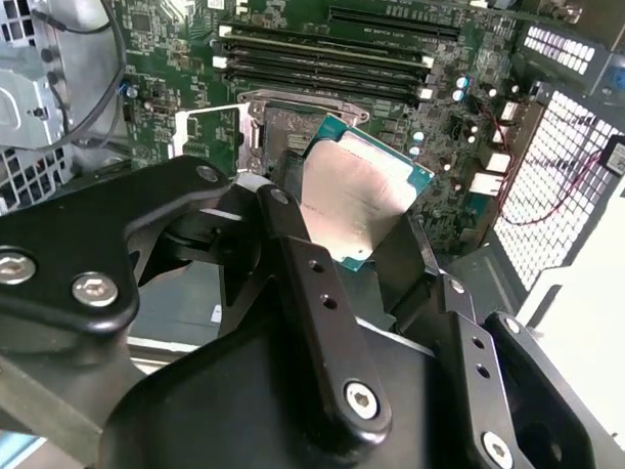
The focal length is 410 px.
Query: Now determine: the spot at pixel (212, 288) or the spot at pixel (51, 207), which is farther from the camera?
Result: The spot at pixel (212, 288)
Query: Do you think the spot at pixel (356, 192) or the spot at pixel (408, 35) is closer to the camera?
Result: The spot at pixel (356, 192)
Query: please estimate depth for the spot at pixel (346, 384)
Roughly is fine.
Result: About 6 centimetres
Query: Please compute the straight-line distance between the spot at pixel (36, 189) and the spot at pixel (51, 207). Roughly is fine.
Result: About 31 centimetres
